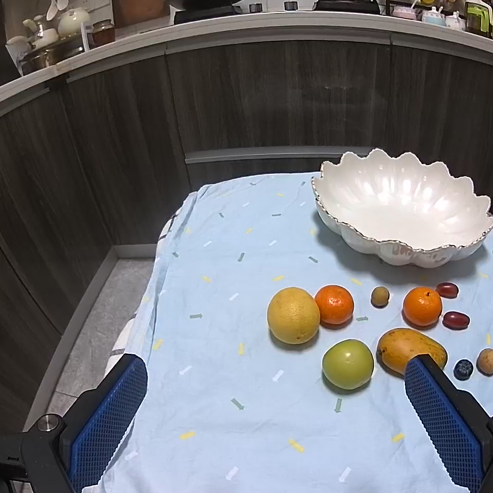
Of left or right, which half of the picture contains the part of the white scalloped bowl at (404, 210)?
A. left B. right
B. right
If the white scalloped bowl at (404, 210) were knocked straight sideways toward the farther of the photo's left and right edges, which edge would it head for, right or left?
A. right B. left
B. left
